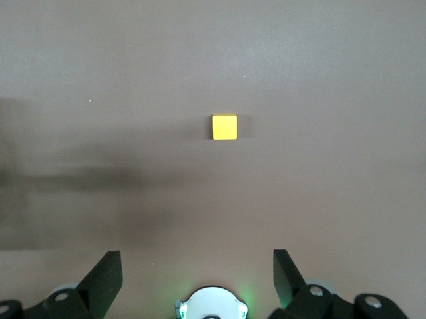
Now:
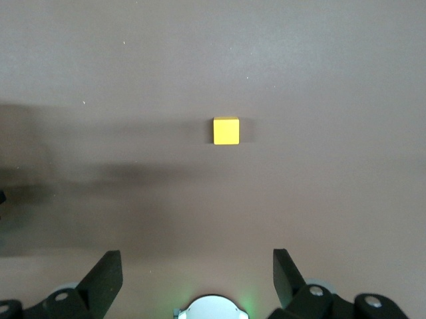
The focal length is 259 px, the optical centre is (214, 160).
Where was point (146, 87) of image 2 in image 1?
[149, 85]
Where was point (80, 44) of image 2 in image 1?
[87, 46]
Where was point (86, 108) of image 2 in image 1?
[91, 106]
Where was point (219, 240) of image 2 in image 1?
[219, 232]
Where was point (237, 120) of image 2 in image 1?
[235, 116]
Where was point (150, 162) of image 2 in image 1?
[152, 157]
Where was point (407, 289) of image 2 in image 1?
[399, 280]
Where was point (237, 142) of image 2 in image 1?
[235, 137]
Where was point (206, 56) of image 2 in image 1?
[205, 56]
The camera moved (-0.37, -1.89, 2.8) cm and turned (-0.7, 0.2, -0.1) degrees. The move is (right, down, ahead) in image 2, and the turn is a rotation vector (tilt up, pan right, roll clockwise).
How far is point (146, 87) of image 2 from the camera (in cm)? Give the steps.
In image 1: (149, 85)
Lens distortion: small
Corrected for the turn = (149, 85) rotated by (0.7, -0.2, 0.1) degrees = (148, 81)
Disparity in y = 81 - 87 = -6 px, too small to triangulate
Estimated depth ≈ 53.1 cm
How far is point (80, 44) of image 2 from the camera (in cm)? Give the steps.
In image 1: (87, 46)
Lens distortion: small
Corrected for the turn = (87, 46) rotated by (0.7, -0.2, 0.1) degrees = (85, 42)
Disparity in x = 85 - 80 = 5 px, too small to triangulate
Estimated depth ≈ 51.0 cm
